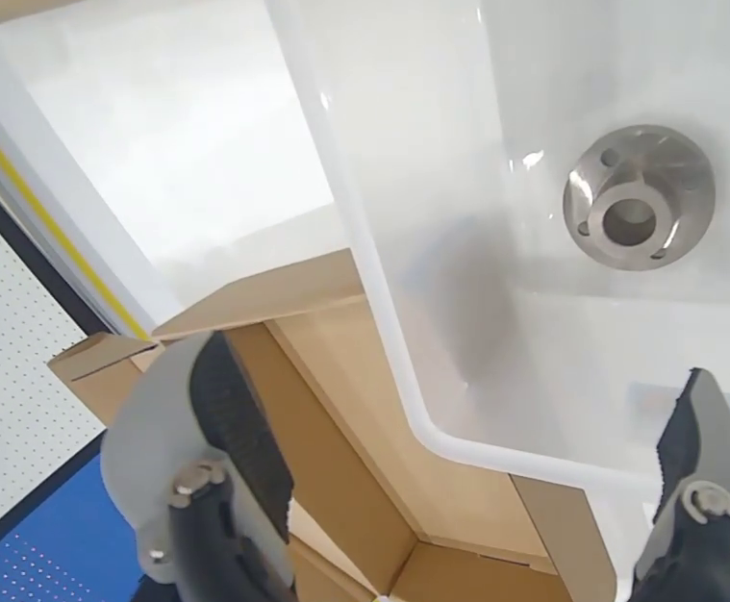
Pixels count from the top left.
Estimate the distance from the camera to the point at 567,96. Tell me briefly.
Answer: The depth is 166 mm.
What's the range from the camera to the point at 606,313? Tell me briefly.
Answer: 198 mm, roughly.
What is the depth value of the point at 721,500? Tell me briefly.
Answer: The point at 721,500 sits about 72 mm away.
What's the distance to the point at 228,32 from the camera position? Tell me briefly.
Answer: Somewhere near 224 mm.
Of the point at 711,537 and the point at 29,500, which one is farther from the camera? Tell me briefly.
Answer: The point at 29,500 is further away.
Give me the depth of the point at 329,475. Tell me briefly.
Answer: It's about 370 mm away.
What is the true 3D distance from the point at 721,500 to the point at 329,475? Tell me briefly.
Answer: approx 331 mm
